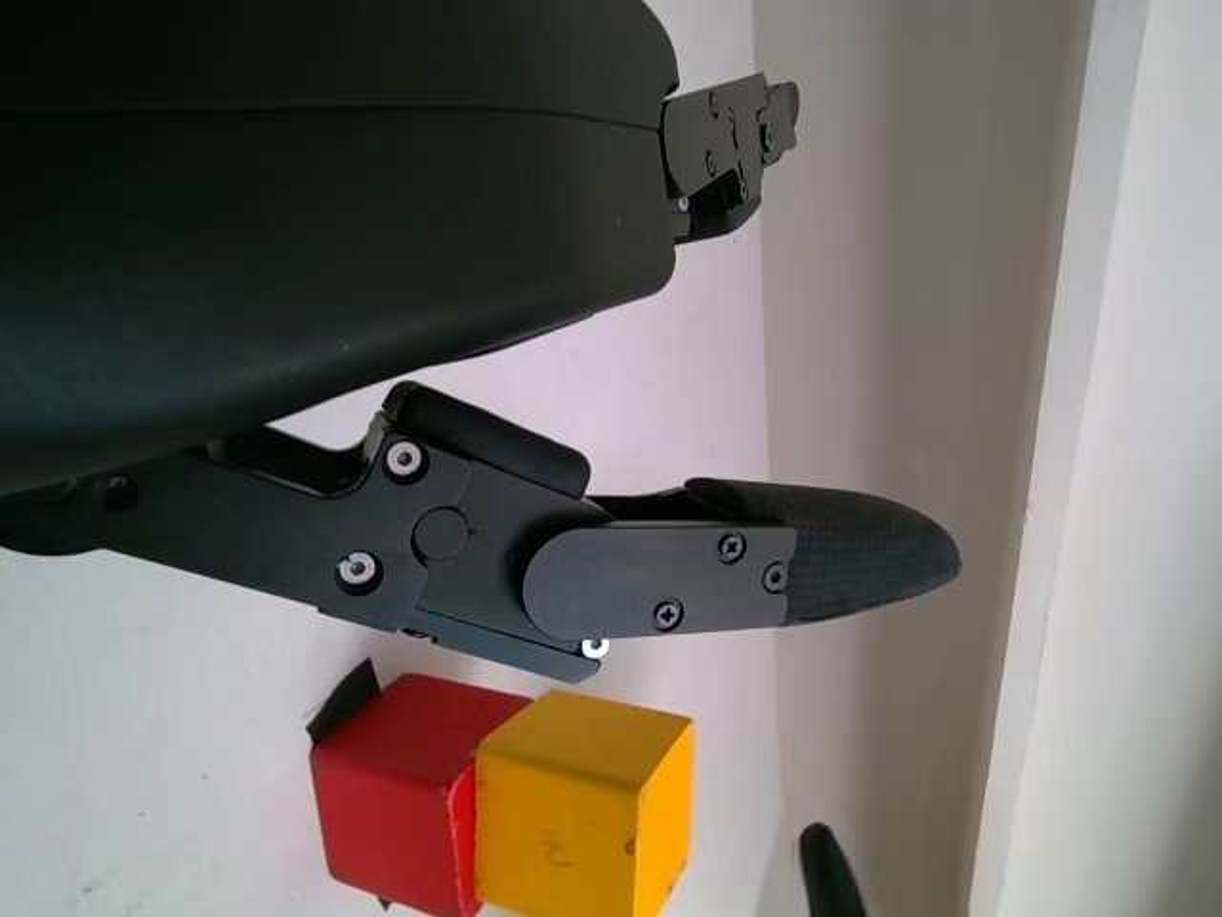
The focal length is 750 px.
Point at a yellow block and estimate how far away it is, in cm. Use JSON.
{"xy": [583, 782], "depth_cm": 18.6}
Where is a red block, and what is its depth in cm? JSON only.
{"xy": [396, 768], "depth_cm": 19.7}
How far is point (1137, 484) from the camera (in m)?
0.56
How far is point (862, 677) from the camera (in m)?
0.68
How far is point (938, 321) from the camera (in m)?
0.51
